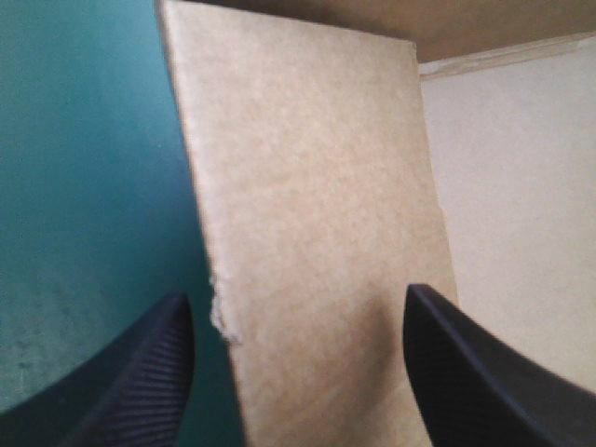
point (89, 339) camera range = 200mm.
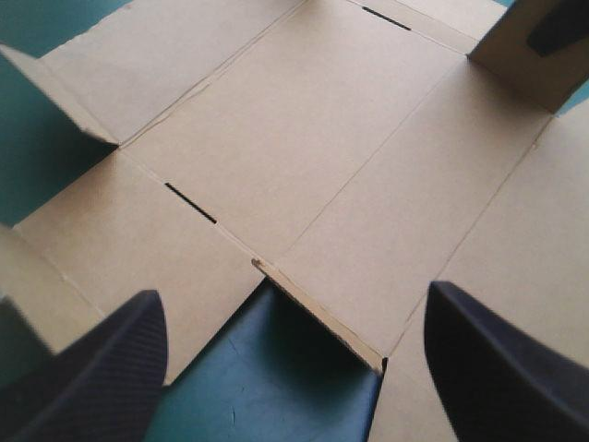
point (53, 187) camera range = 377mm.
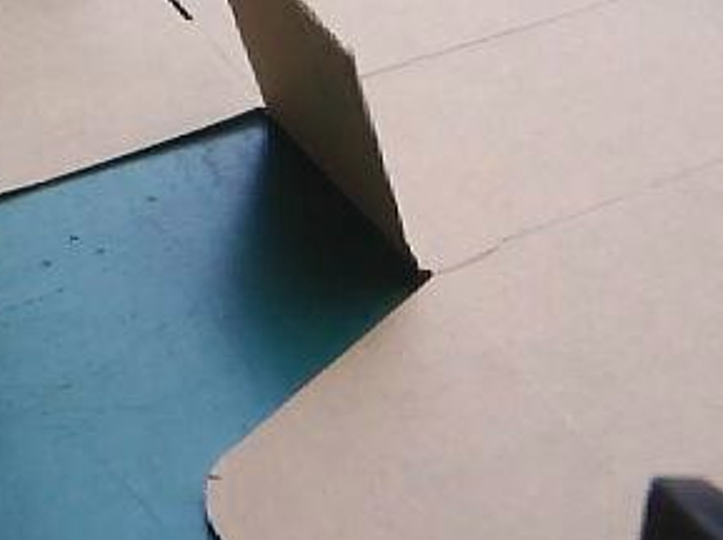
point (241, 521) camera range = 303mm.
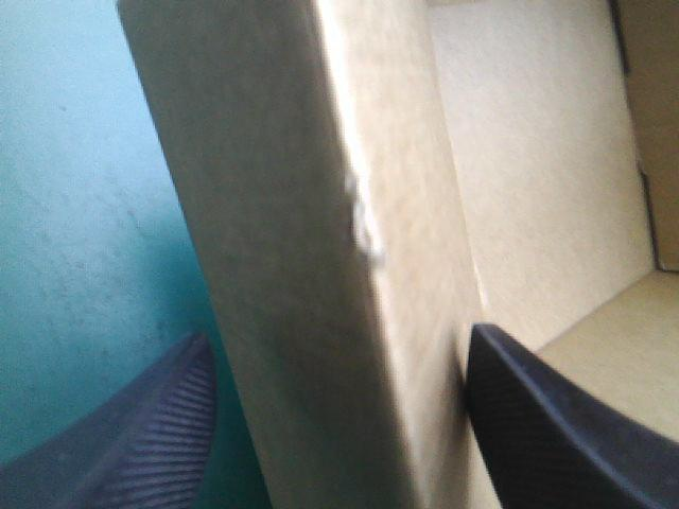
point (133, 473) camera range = 76mm.
